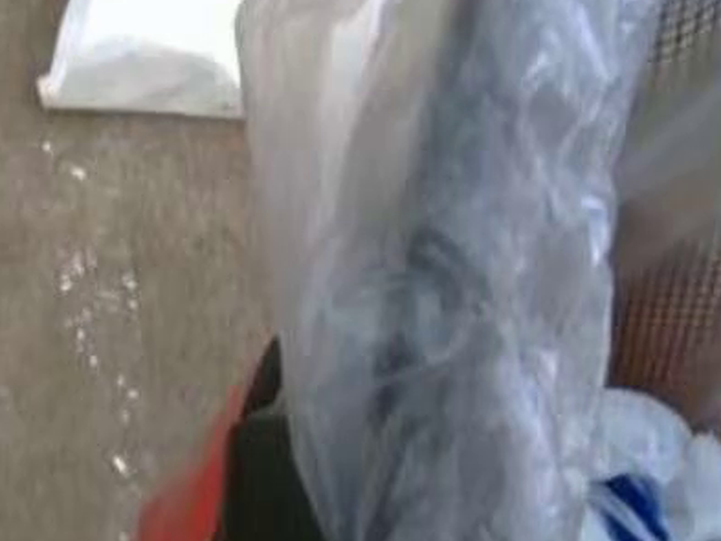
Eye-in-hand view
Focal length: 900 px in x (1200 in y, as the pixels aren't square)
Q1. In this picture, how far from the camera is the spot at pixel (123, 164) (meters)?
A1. 0.528m.

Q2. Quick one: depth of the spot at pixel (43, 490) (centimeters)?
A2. 45.6cm.

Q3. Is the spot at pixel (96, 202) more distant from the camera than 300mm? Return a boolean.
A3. True

